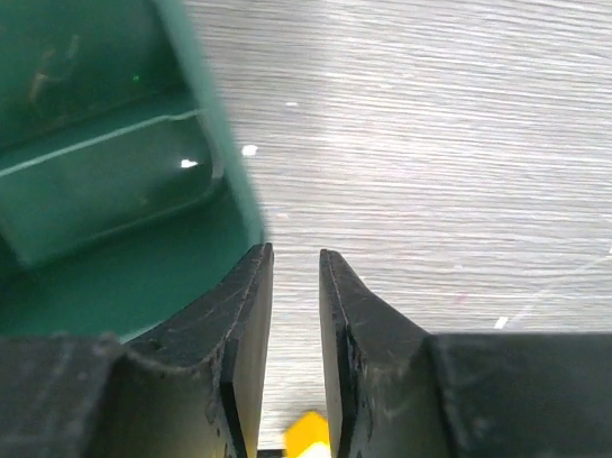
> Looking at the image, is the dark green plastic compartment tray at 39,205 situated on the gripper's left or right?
The dark green plastic compartment tray at 39,205 is positioned to the gripper's left.
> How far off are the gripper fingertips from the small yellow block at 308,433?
The separation between the fingertips and the small yellow block at 308,433 measures 180 millimeters.
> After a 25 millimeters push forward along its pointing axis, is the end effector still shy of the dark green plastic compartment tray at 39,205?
Yes
